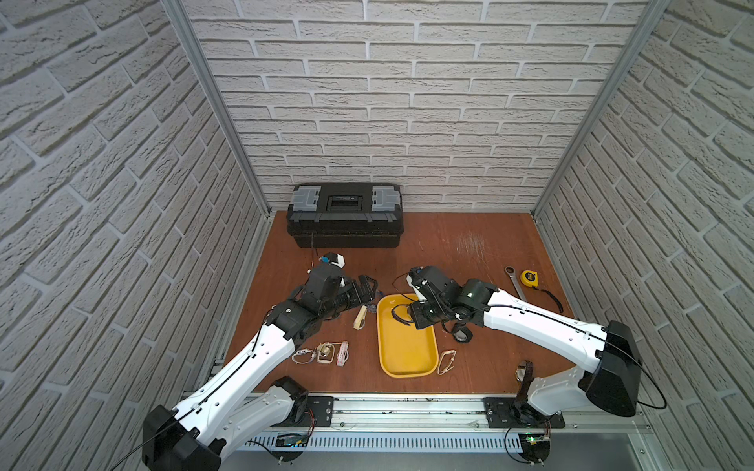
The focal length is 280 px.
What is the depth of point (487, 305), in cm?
52.4
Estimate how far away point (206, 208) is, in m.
0.863
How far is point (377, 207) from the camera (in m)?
1.002
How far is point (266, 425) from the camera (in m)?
0.583
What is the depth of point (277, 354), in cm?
48.7
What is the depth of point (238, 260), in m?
1.060
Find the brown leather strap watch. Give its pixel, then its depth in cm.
(524, 373), 78.0 cm
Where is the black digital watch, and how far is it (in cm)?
(461, 333), 84.7 cm
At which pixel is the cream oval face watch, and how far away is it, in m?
(446, 364), 0.834 m
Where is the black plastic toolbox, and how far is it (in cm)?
(335, 214), 97.3 cm
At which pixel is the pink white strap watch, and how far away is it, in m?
(343, 355), 0.817 m
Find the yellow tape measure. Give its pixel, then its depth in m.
(529, 278), 0.997 m
